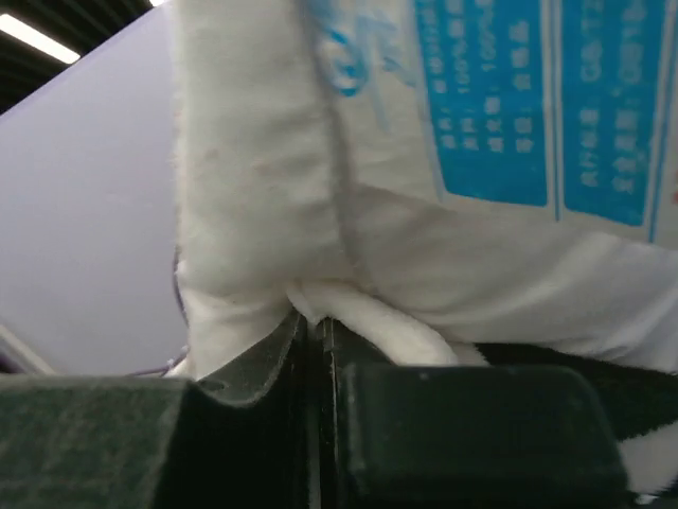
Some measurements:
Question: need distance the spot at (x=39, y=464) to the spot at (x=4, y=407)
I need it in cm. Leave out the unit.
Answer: 0.6

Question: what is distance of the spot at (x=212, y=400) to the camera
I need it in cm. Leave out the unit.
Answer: 3.8

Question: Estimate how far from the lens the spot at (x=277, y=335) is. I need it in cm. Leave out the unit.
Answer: 10.4

